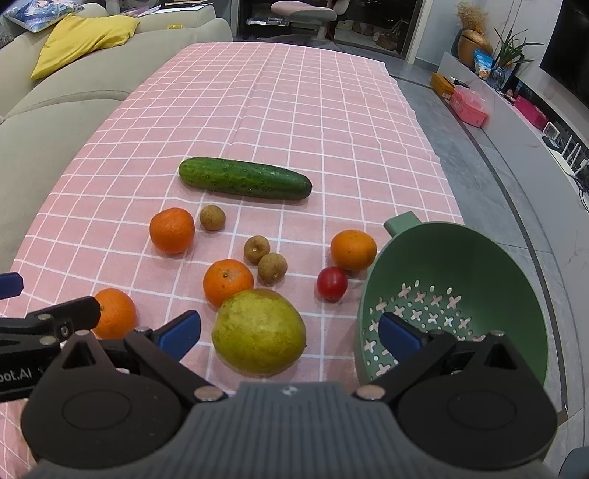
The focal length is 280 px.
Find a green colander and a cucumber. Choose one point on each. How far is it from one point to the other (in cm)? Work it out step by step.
Green colander: at (479, 258), depth ≈ 22.8 cm
Cucumber: at (245, 178), depth ≈ 28.8 cm
Offset in the image plane ≈ 25.0 cm
Depth offset = 28.8 - 22.8 = 6.0 cm
Straight-line distance = √(offset in the image plane² + depth offset²) = √(25.0² + 6.0²) = 25.7 cm
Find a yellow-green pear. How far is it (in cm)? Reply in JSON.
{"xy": [258, 332], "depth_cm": 17.2}
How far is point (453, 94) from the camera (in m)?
1.509
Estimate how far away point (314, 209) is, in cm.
31.4
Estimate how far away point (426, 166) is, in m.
0.394
